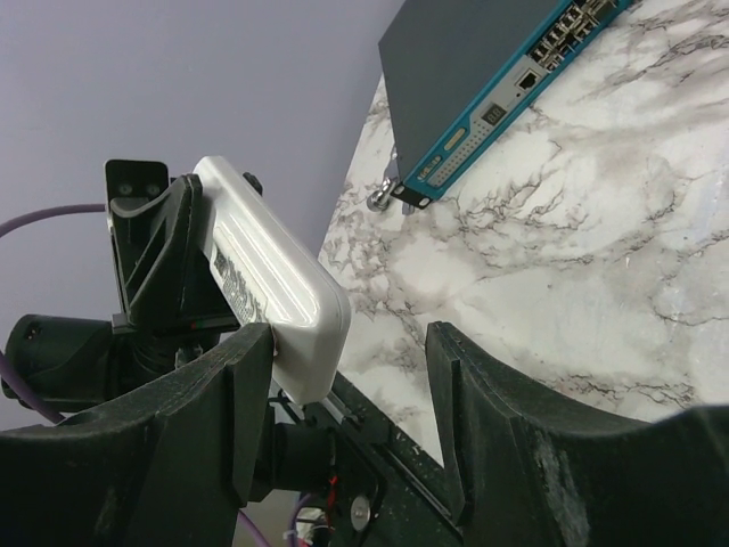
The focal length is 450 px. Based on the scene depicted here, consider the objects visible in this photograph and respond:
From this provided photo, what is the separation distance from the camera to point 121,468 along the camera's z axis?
0.057 m

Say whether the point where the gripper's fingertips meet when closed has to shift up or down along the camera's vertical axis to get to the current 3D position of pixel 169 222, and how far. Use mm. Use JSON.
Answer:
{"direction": "up", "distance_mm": 45}

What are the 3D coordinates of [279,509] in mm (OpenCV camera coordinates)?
(-106, 282, 536)

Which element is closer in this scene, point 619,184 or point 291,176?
point 619,184

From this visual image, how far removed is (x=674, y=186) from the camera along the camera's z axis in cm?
24.3

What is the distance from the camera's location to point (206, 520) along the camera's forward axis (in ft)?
0.285

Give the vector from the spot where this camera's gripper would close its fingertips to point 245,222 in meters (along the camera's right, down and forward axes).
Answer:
(-0.042, -0.041, 0.027)

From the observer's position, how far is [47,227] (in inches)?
22.44

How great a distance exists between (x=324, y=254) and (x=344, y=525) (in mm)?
367

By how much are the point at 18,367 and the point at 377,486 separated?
0.915 ft

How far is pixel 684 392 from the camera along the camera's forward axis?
0.688 ft

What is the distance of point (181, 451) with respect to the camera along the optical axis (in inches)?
2.98

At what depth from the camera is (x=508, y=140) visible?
14.83 inches

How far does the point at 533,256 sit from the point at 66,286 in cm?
58.7

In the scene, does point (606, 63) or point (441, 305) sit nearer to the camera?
point (606, 63)

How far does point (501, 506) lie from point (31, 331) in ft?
1.052

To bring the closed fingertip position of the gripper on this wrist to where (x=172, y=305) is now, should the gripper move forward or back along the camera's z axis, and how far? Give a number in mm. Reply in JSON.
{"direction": "forward", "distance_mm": 75}

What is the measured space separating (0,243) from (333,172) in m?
0.452

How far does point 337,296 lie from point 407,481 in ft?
0.913

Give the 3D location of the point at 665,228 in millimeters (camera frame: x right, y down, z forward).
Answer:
(162, -26, 241)

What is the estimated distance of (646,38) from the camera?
28.7cm

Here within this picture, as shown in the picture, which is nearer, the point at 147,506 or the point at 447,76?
the point at 147,506

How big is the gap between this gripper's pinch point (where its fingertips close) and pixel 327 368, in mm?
13

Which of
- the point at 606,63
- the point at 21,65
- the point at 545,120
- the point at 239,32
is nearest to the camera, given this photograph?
the point at 606,63

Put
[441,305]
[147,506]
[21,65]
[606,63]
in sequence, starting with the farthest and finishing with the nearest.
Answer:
1. [21,65]
2. [441,305]
3. [606,63]
4. [147,506]

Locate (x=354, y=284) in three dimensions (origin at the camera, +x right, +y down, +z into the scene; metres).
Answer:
(-0.016, 0.010, 0.546)

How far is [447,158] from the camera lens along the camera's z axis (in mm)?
404
